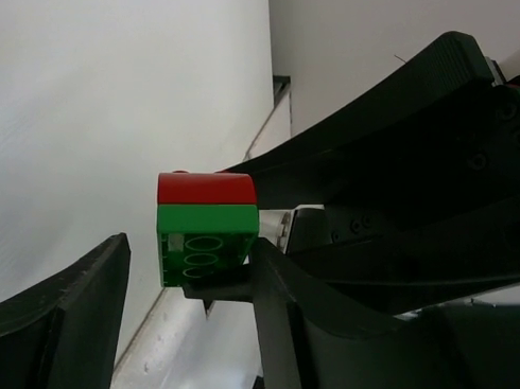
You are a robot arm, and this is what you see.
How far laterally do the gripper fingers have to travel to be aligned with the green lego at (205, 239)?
Right by 0.7 centimetres
